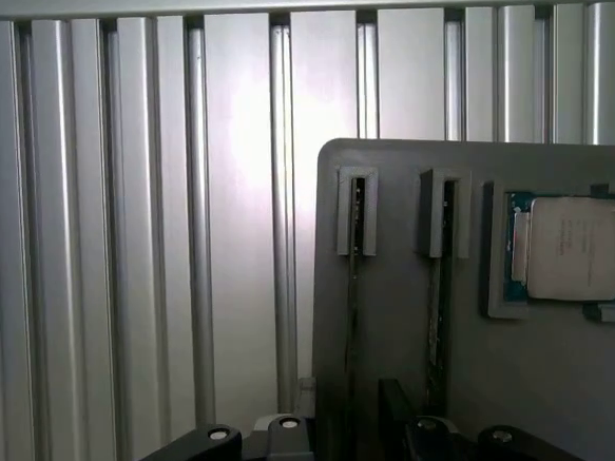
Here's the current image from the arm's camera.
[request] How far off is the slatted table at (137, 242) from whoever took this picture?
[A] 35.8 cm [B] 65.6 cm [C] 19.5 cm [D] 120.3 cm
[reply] [C] 19.5 cm
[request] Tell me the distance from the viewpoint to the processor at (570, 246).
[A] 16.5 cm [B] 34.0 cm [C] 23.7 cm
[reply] [A] 16.5 cm
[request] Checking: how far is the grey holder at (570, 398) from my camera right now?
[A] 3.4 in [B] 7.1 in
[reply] [B] 7.1 in
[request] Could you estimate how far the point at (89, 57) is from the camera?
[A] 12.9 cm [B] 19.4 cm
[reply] [B] 19.4 cm
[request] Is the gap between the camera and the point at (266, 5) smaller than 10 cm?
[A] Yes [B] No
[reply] [B] No
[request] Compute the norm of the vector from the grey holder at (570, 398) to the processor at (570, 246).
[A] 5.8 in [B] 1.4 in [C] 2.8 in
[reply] [C] 2.8 in
